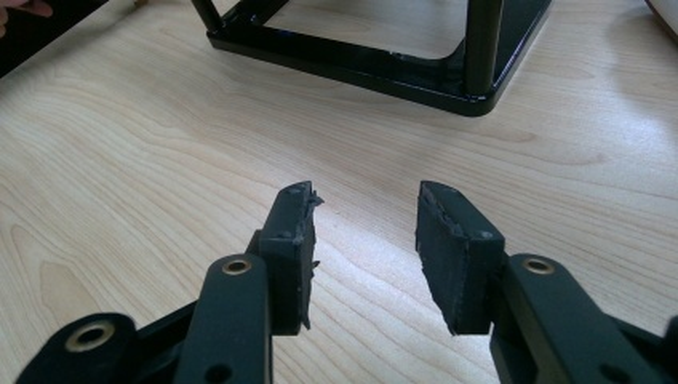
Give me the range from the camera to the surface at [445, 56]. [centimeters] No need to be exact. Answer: About 25 cm.
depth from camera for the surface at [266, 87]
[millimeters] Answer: The surface at [266, 87] sits about 279 mm away.
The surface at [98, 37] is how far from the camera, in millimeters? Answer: The camera is 413 mm from the surface at [98, 37].
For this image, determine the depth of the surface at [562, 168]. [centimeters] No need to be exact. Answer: It's 18 cm away.
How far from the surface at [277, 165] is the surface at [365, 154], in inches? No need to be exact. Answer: About 2 in apart.
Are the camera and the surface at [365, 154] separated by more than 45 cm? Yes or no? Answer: No.
